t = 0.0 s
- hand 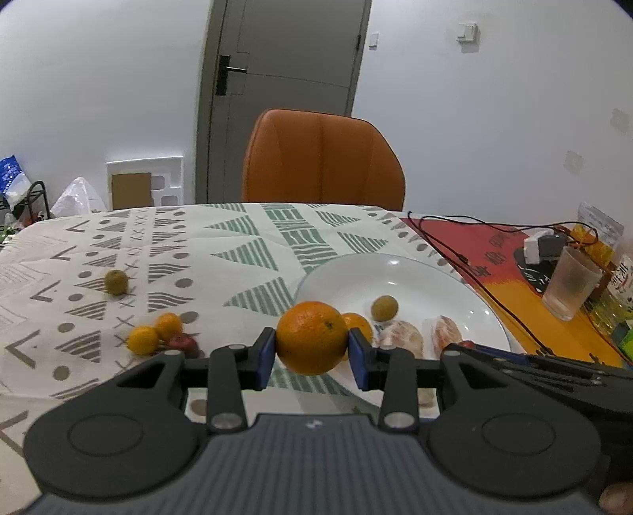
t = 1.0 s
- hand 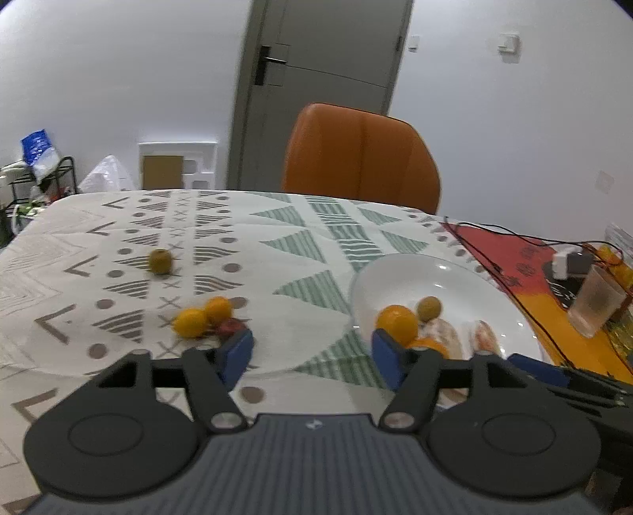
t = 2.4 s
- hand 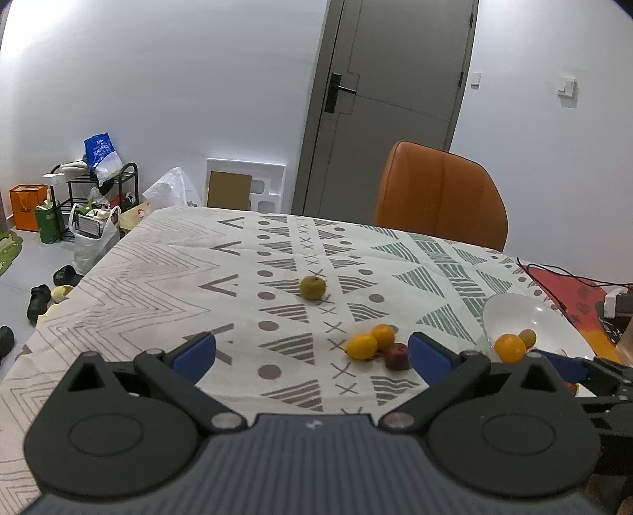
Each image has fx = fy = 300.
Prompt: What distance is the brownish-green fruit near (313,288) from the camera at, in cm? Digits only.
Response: 30.6

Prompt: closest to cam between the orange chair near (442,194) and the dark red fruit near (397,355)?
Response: dark red fruit

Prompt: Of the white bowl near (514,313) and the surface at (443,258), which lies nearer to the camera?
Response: white bowl near (514,313)

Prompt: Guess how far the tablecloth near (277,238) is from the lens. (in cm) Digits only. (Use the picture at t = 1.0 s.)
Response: 35.5

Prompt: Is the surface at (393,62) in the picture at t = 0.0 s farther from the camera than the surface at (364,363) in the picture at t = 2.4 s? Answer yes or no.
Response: Yes.

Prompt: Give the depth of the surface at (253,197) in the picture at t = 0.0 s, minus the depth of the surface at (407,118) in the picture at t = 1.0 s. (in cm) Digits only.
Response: -75.8

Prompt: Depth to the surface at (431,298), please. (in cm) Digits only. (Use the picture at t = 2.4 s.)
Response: 34.7

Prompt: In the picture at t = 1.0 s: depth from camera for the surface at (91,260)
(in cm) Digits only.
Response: 25.5

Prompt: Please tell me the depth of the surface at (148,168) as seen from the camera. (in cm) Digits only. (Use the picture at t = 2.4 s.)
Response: 150.0

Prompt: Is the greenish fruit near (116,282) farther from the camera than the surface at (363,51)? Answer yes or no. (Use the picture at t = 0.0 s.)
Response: No.

